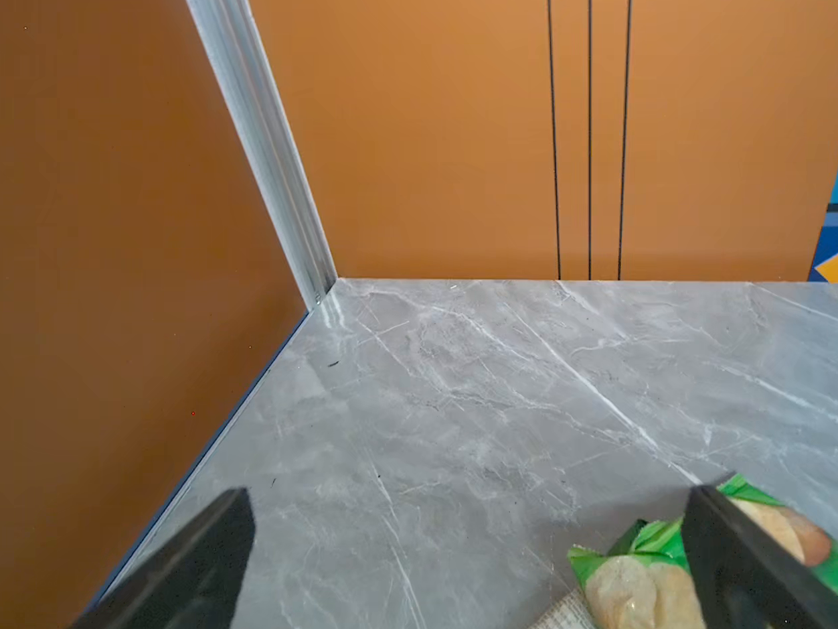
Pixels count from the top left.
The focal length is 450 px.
Input: What do the fingertips have to move, sideways, up/down and forward/back, to reach the green chip bag at 639,589? Report lengths in inches. Round it.
Output: right by 4 inches, then down by 7 inches, then forward by 3 inches
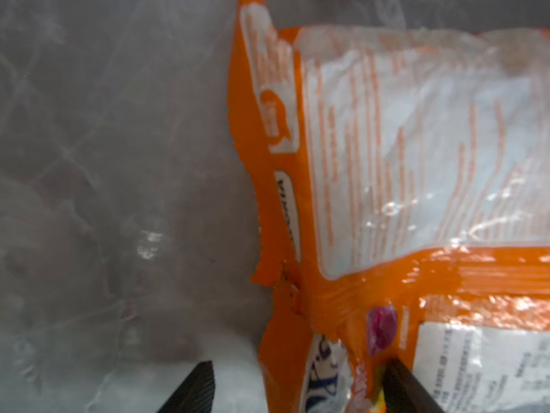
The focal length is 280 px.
Input: What do the fingertips have to move, sideways, up/down and forward/back, to reach the orange packet? Report lengths in inches. Round it.
Output: right by 2 inches, then up by 3 inches, then back by 0 inches
